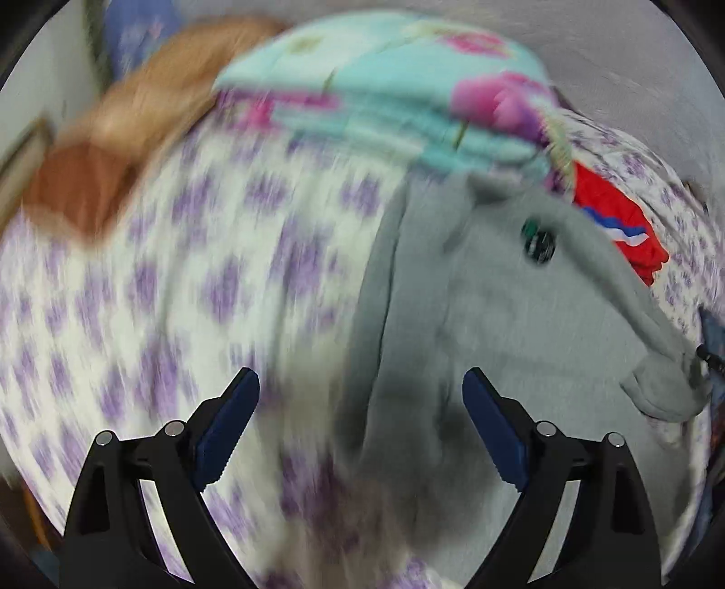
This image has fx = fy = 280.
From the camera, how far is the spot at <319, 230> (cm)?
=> 22.9 cm.
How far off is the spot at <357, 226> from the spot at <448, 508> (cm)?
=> 23.6 cm.
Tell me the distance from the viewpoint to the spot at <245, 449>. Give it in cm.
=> 15.6 cm.
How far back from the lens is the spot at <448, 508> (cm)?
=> 14.7 cm.
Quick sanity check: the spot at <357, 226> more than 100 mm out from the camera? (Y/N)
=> Y.
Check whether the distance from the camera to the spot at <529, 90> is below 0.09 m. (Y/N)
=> N.
